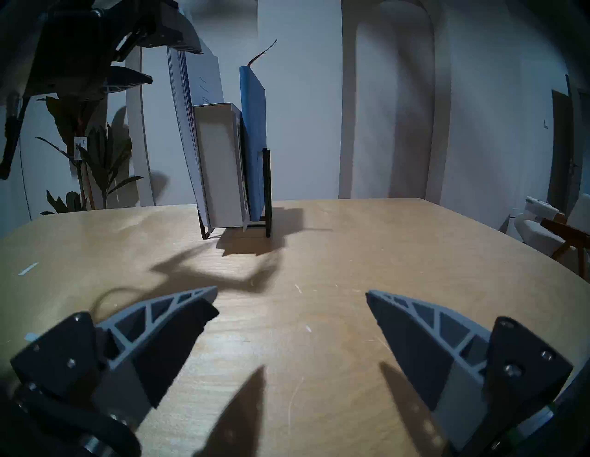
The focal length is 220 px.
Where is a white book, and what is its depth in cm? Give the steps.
Location: (216, 121)
Edge pixels: (215, 103), (230, 226)
Apparent size = √((230 - 215)² + (226 - 103)²) = 124 px
Real size ≈ 14.5 cm
Distance = focal length × real size / apparent size = 220 × 14.5 / 124 = 25.7 cm
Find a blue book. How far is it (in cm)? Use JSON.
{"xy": [250, 88], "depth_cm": 27.4}
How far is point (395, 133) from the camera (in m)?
1.57
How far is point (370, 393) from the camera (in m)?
0.13
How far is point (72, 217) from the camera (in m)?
0.51
